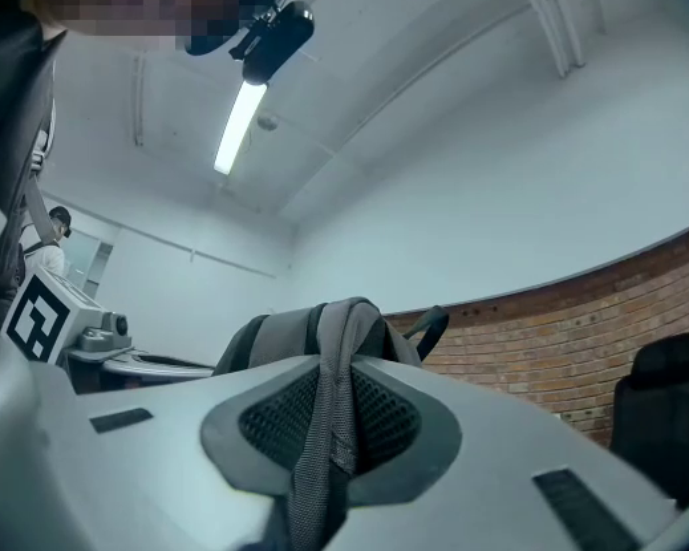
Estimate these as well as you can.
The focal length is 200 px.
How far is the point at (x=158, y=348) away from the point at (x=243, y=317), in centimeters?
118.1cm.

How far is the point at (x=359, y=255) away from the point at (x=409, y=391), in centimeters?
194.0cm.

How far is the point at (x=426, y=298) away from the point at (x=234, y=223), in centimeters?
285.2cm.

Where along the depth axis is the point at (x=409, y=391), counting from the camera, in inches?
3.0in.

